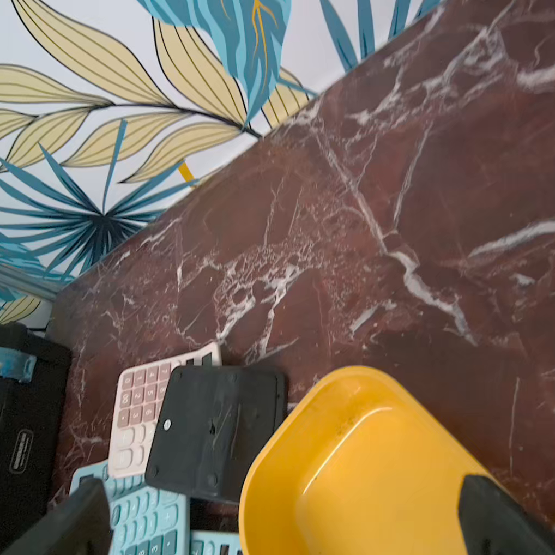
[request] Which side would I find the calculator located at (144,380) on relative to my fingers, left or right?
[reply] left
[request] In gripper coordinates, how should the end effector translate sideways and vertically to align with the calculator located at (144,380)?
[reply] left by 174 mm, down by 212 mm
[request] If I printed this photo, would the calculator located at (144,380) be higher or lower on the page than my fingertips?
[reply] higher
